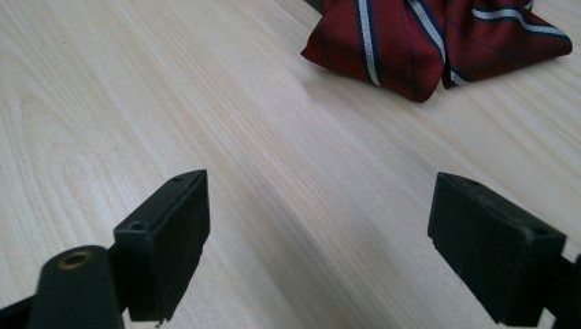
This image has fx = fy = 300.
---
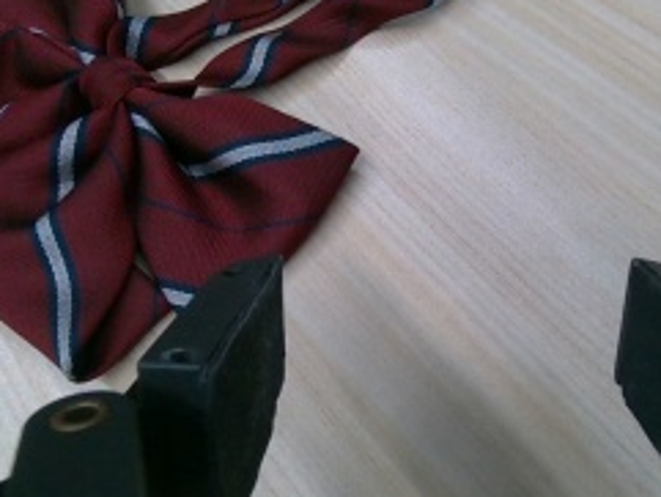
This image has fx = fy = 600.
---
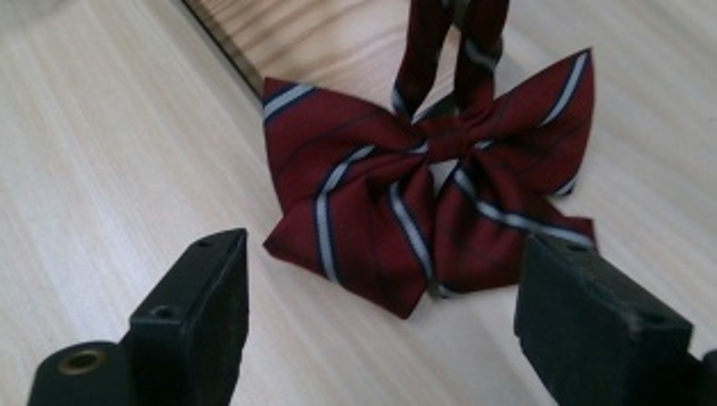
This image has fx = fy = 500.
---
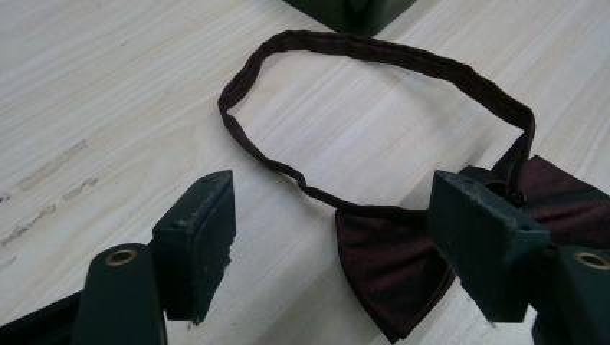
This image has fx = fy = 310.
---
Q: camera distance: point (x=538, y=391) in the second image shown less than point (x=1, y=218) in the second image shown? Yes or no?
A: Yes
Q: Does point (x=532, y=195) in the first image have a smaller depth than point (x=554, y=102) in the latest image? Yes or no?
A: Yes
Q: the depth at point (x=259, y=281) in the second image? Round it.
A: About 0.09 meters
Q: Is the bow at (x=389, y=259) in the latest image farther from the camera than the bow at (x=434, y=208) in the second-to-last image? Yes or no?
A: No
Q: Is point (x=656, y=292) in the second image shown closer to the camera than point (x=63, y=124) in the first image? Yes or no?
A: Yes
